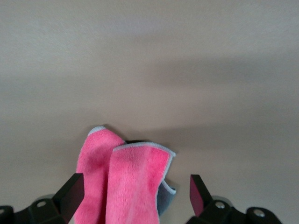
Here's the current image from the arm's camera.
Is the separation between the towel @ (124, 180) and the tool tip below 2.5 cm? no
